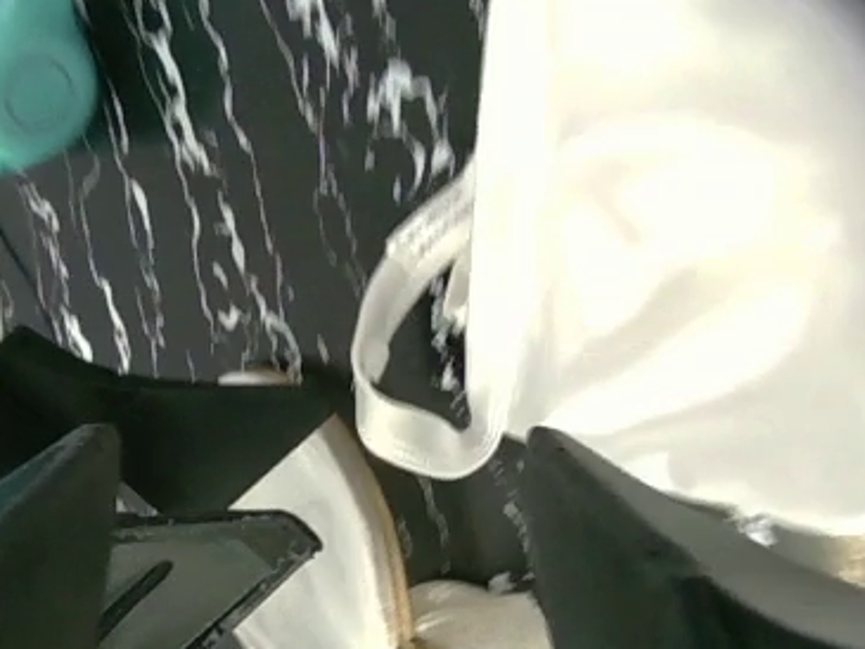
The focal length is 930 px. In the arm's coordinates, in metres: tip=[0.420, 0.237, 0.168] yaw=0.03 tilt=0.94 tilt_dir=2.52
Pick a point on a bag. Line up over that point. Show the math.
Bag: at (678, 297)
Where the gripper would land: (661, 295)
Error right in the image: about 0.005 m
Error up in the image: about 0.000 m
Image right, in the arm's axes = (cos(yaw), sin(yaw)) = (cos(0.03), sin(0.03)) = (1.000, 0.030)
Image up, in the arm's axes = (-sin(yaw), cos(yaw)) = (-0.030, 1.000)
Move = error right * image right + error up * image up = 0.005 * (1.000, 0.030) + 0.000 * (-0.030, 1.000) = (0.005, 0.000) m
Goal = tip + move = (0.420, 0.237) + (0.005, 0.000) = (0.425, 0.237) m
Length of the move = sqrt(0.005^2 + 0.000^2) = 0.005 m
Lined up before moving (within 0.02 m)? 0.005 < 0.02, so yes
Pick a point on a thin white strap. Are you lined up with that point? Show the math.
Thin white strap: at (404, 434)
Where the gripper would land: (661, 295)
Error right in the image: about -0.108 m
Error up in the image: about -0.088 m
Image right, in the arm's axes = (cos(yaw), sin(yaw)) = (cos(0.03), sin(0.03)) = (1.000, 0.030)
Image up, in the arm's axes = (-sin(yaw), cos(yaw)) = (-0.030, 1.000)
Move = error right * image right + error up * image up = -0.108 * (1.000, 0.030) + (-0.088) * (-0.030, 1.000) = (-0.105, -0.091) m
Goal = tip + move = (0.420, 0.237) + (-0.105, -0.091) = (0.315, 0.146) m
Length of the move = sqrt((-0.105)^2 + (-0.091)^2) = 0.139 m
Lined up (within 0.02 m)? 0.139 >= 0.02, so no
